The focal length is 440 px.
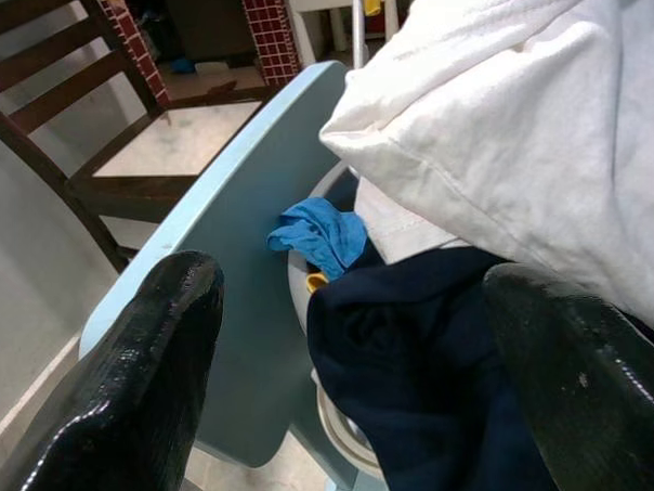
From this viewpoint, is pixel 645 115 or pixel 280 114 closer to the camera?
pixel 645 115

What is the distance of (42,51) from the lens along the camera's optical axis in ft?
3.03

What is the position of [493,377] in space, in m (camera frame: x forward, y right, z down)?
(0.202, 0.077, 0.061)

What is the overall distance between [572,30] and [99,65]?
1.11m

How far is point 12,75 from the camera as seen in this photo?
0.87 m

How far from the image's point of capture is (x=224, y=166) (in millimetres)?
339

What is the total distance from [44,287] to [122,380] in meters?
1.14

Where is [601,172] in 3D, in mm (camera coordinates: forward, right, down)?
(162, 102, -27)

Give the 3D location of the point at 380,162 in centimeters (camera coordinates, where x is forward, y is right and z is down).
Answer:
(19.7, 2.4, -3.8)

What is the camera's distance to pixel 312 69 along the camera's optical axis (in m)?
0.47

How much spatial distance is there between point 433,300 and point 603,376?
0.477 feet

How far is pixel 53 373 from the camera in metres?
1.00

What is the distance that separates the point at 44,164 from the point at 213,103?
391 millimetres

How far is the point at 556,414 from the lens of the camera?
76 millimetres

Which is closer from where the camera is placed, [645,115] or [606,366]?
[606,366]

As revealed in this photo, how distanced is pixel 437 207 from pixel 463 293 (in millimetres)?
45

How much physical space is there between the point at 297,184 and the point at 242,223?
8.9cm

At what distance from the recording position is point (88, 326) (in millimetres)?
258

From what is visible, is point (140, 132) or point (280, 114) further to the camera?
point (140, 132)

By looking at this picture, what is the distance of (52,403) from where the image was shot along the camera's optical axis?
5.7 centimetres

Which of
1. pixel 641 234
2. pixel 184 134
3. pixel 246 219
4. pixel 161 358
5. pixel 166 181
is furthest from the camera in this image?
pixel 184 134

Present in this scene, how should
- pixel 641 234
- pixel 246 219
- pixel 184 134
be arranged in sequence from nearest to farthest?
pixel 641 234
pixel 246 219
pixel 184 134

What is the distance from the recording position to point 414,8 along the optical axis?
230mm
